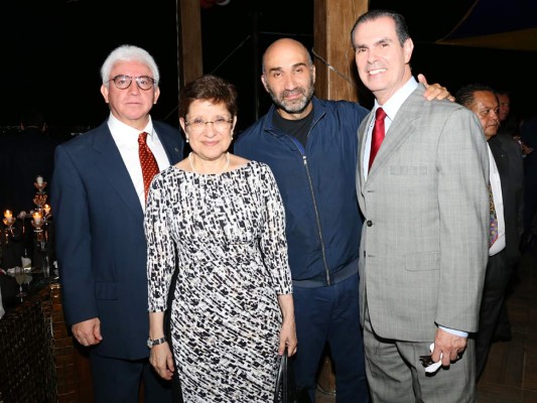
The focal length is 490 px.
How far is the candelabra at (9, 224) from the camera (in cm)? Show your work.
Edge pixels: (7, 209), (7, 243)
Actual span ≈ 19.3 cm
Apparent span = 243 − 209 = 34 px
Distance from the camera = focal length × actual span / apparent span = 490 × 19.3 / 34 = 278.1 cm
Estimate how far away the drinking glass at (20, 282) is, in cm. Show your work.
Edge pixels: (17, 267), (22, 301)
Actual span ≈ 18.4 cm
Apparent span = √((22 − 17)² + (301 − 267)²) = 34 px
Distance from the camera = focal length × actual span / apparent span = 490 × 18.4 / 34 = 265.2 cm
